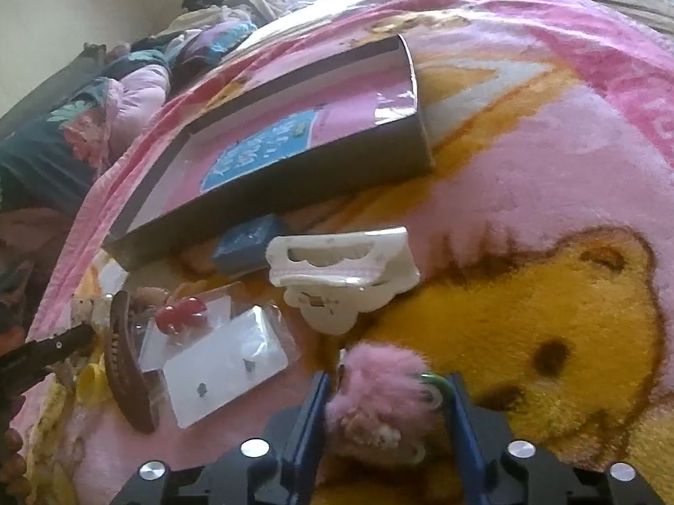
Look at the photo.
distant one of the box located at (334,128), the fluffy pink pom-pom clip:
box
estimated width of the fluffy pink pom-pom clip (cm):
3.4
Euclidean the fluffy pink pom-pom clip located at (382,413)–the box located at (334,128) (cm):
24.7
